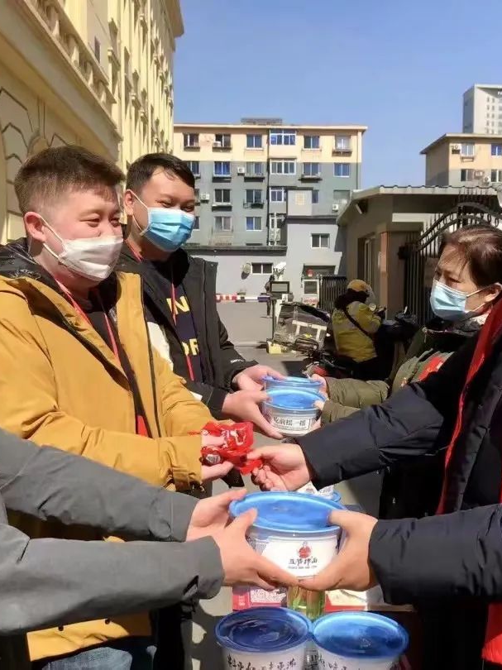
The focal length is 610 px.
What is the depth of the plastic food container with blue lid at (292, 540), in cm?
164.4
